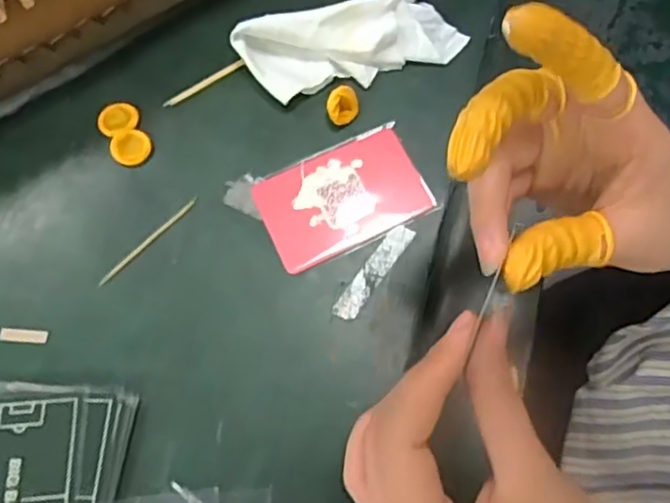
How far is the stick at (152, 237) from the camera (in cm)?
33.3
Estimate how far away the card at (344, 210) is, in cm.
35.0
